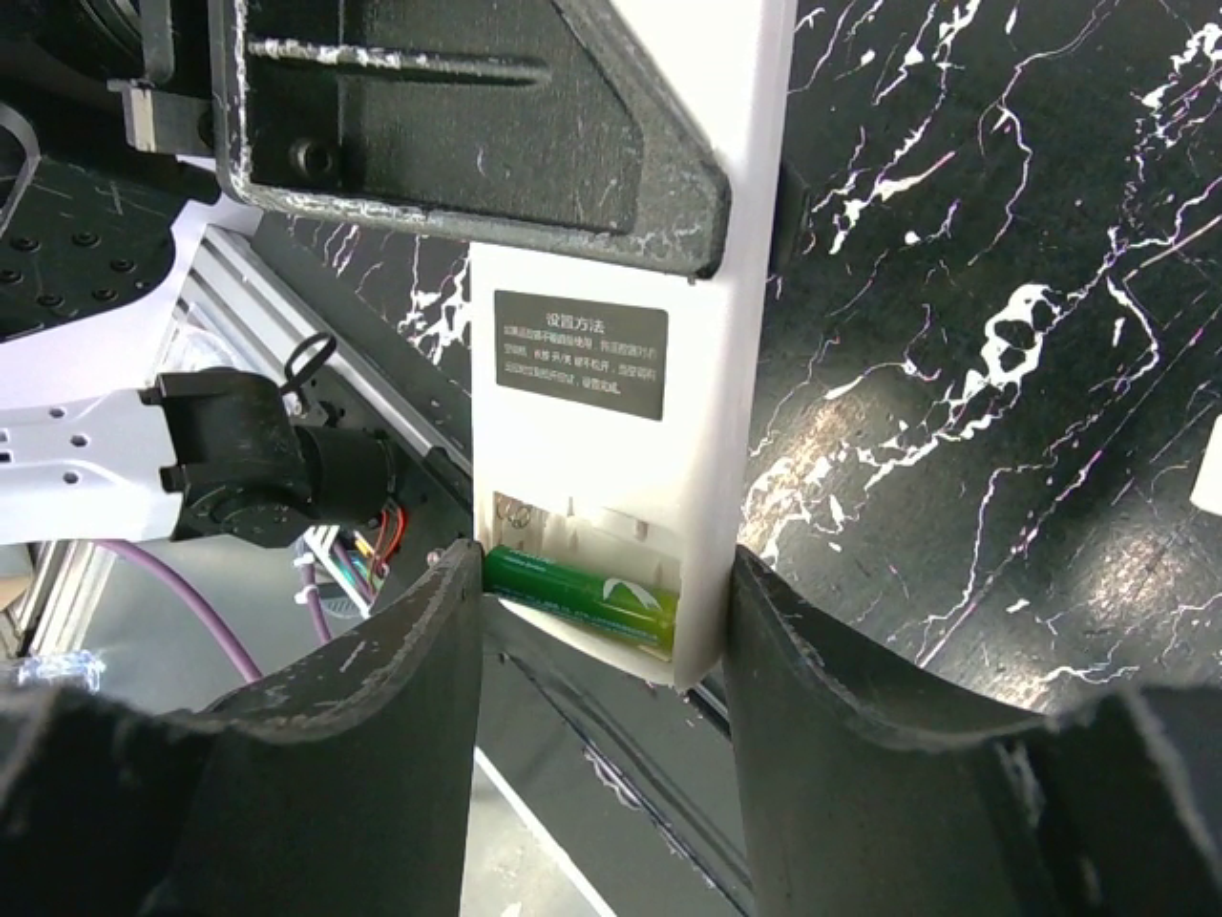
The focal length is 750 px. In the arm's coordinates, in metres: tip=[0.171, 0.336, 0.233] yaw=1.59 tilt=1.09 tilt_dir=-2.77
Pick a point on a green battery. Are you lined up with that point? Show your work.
Green battery: pixel (631, 612)
Where the gripper would land, going straight down: (609, 564)
Error right in the image ≈ 0.014 m
Error up in the image ≈ -0.008 m
Image right, in the arm's axes = (cos(yaw), sin(yaw)) = (cos(1.59), sin(1.59)) = (-0.019, 1.000)
Image up, in the arm's axes = (-sin(yaw), cos(yaw)) = (-1.000, -0.019)
Move = error right × image right + error up × image up = 0.014 × (-0.019, 1.000) + (-0.008) × (-1.000, -0.019) = (0.008, 0.014) m
Goal = tip + move = (0.171, 0.336) + (0.008, 0.014) = (0.179, 0.350) m
Length of the move = √(0.008² + 0.014²) = 0.016 m
Lined up (within 0.02 m)? 0.016 < 0.02, so yes
